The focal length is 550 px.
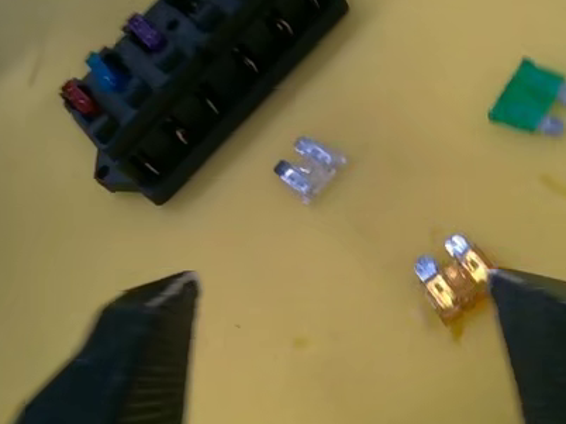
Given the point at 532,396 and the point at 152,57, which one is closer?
the point at 532,396

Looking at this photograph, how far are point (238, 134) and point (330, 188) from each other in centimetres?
4.4

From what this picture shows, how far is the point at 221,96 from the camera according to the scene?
0.185m

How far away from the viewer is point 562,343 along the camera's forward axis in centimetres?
7.4

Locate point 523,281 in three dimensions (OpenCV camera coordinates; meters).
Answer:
(0.040, 0.011, 0.090)

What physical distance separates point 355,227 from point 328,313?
1.04 inches

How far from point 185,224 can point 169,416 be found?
0.108 metres

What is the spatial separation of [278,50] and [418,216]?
0.252ft

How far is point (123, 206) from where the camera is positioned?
201mm

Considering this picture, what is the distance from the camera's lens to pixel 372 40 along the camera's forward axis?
18.9 cm

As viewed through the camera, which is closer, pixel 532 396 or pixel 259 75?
pixel 532 396

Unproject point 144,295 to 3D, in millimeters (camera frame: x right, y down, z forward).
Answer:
(-22, 13, 87)

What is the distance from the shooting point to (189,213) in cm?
18.7

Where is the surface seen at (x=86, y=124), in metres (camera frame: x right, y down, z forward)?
(-0.064, -0.029, 0.183)

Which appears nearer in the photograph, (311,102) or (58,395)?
(58,395)

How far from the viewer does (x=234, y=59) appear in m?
0.182

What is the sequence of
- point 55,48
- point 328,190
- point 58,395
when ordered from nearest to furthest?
point 58,395 < point 328,190 < point 55,48

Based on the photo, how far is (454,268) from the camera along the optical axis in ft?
0.442

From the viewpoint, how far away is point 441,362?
12.9cm

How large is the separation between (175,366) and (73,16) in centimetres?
23.2

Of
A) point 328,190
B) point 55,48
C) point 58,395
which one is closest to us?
point 58,395

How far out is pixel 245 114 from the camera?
191mm
